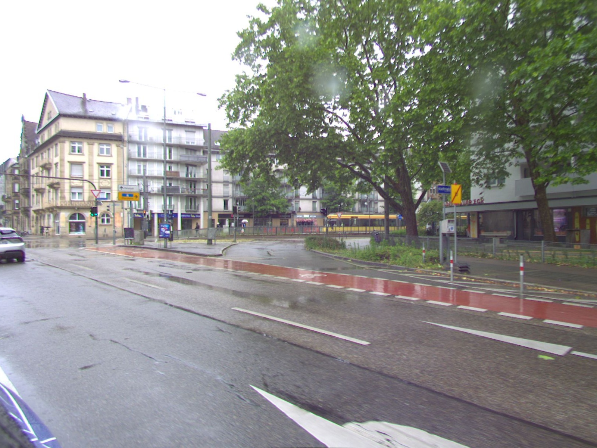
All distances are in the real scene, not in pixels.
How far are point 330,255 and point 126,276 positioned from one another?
36.2ft

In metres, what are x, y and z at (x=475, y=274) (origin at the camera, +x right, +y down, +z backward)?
(5.02, 1.40, -10.34)

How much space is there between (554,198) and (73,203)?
62.9 meters

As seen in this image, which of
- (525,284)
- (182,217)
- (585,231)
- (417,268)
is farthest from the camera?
(182,217)

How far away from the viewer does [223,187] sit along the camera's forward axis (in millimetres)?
71644

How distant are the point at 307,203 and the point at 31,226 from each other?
54078 mm

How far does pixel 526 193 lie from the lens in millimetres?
30290

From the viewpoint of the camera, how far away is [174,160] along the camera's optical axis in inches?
2568

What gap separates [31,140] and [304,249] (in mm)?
78540

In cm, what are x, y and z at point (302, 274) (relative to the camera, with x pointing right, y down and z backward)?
(14, 160, -1207)

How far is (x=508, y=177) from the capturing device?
2781 centimetres

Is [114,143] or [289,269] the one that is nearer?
[289,269]

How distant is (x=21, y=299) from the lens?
8232 millimetres

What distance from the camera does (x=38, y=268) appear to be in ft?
47.2

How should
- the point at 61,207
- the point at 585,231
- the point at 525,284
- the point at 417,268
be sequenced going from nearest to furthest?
1. the point at 525,284
2. the point at 417,268
3. the point at 585,231
4. the point at 61,207

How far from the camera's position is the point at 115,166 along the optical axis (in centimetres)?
6154

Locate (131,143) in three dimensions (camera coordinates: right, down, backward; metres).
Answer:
(-27.41, -12.91, -62.35)

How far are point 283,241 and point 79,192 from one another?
37.9 m

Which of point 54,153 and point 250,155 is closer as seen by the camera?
point 250,155

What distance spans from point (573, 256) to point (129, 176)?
2433 inches

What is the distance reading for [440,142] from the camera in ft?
62.0

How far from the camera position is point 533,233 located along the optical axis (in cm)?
3024

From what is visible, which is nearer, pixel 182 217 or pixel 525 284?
pixel 525 284
